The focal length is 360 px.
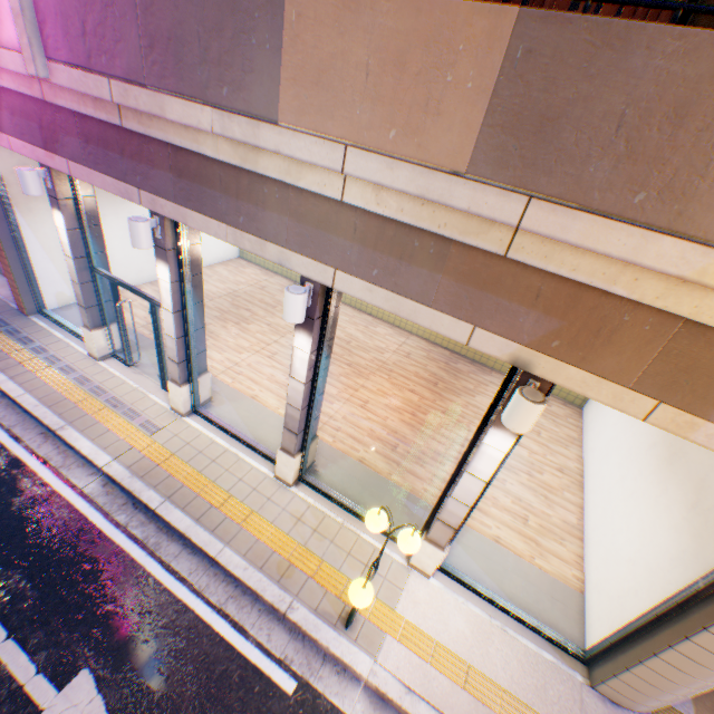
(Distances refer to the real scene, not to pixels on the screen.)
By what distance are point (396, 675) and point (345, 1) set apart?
7525 millimetres

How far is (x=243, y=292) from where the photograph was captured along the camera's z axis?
12.8 meters

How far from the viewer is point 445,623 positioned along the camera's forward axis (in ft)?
18.0

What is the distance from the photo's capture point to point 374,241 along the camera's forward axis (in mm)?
3918

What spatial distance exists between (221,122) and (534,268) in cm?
368

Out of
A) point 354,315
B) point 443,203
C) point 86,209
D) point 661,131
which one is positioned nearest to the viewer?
point 661,131

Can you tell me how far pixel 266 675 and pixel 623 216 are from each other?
6521 mm

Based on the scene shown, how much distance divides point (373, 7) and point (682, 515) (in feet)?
22.5

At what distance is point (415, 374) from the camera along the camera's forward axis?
1079 cm

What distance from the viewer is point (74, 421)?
7105 mm

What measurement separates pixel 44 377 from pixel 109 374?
1213 mm

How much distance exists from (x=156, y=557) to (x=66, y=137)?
6804mm

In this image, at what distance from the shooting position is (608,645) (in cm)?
502

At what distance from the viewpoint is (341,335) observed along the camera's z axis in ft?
38.7

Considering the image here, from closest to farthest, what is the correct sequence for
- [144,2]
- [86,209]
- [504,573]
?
[144,2]
[504,573]
[86,209]

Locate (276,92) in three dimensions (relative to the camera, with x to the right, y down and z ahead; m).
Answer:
(-0.80, -2.62, 3.52)

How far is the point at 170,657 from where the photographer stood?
4711 millimetres

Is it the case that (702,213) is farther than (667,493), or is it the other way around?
(667,493)

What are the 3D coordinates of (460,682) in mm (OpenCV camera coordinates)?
(1423, 4484, 4922)

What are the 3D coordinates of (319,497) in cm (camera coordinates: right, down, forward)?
(-71, 267, 682)

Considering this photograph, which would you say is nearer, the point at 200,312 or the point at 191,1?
the point at 191,1

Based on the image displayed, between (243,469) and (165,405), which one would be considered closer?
(243,469)

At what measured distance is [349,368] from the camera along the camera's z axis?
10.4 meters
